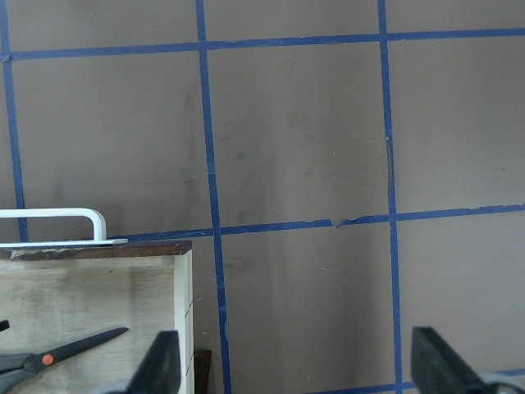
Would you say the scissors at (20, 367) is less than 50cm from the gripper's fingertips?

Yes.

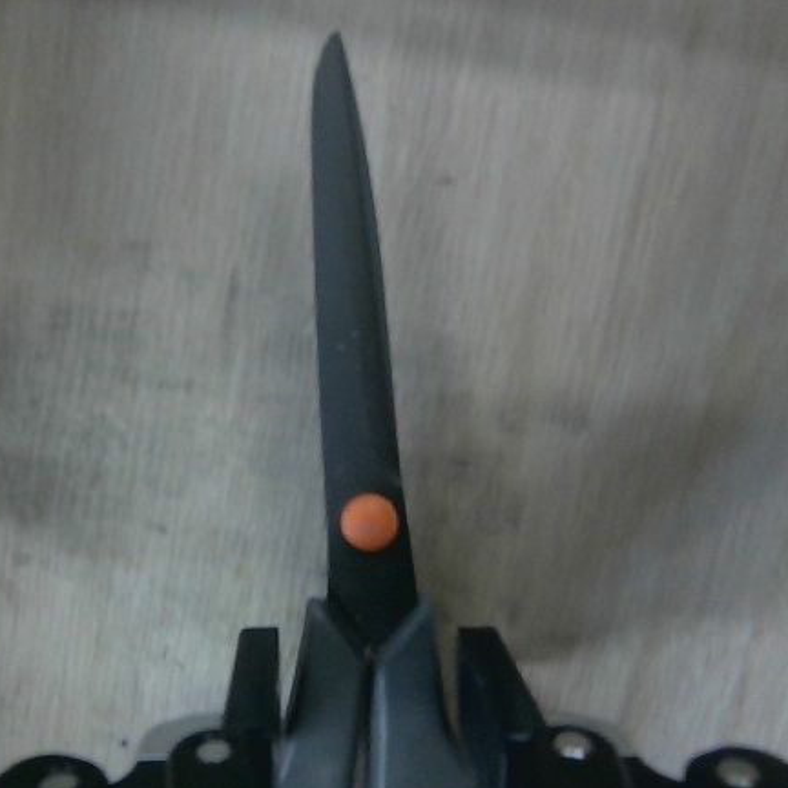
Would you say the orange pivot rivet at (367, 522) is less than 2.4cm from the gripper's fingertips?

No.

